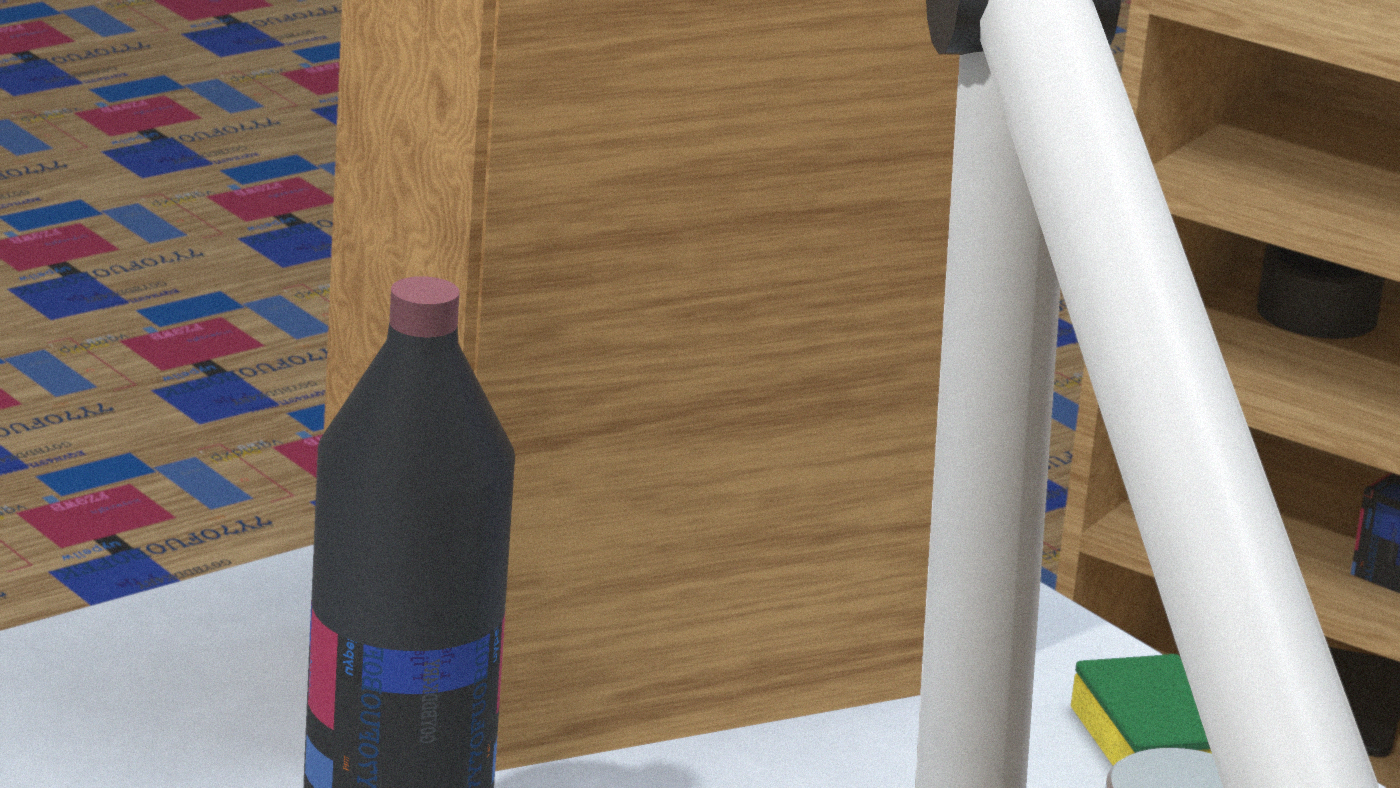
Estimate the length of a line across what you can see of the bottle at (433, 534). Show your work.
Actual size ≈ 8.7 cm
Edges: (314, 529), (509, 538)
Size in the image = √((509 - 314)² + (538 - 529)²) = 195 px
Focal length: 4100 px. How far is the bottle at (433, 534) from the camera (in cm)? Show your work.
Distance = focal length × actual size / size in the image = 4100 × 8.7 / 195 = 182.9 cm
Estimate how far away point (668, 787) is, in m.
2.039
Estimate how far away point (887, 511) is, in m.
2.084
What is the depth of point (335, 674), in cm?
184.2
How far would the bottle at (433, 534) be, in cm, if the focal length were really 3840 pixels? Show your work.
Distance = focal length × actual size / size in the image = 3840 × 8.7 / 195 = 171.3 cm
